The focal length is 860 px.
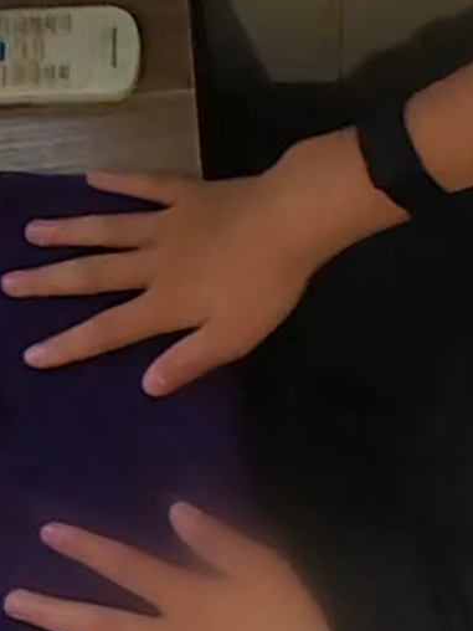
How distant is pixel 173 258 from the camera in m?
0.465

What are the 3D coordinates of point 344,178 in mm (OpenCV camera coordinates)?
(50, -63, 394)

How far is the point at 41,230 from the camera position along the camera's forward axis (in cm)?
49.3

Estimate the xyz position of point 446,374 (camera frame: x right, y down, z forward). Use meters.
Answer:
(0.123, 0.034, 0.497)

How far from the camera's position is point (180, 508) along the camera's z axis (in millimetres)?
457

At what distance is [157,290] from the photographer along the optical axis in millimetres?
469

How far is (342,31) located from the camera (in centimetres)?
64.5

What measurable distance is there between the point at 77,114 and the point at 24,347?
0.142 meters

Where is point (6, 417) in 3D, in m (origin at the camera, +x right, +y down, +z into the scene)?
(-0.124, 0.055, 0.476)

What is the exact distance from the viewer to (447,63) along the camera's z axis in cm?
67.6

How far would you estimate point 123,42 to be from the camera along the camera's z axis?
0.506m

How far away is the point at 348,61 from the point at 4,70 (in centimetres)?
28.4

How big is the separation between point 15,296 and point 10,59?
0.139 meters

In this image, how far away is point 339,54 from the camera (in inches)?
26.18

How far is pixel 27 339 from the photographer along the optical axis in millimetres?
483

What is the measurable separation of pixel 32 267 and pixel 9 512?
5.25 inches
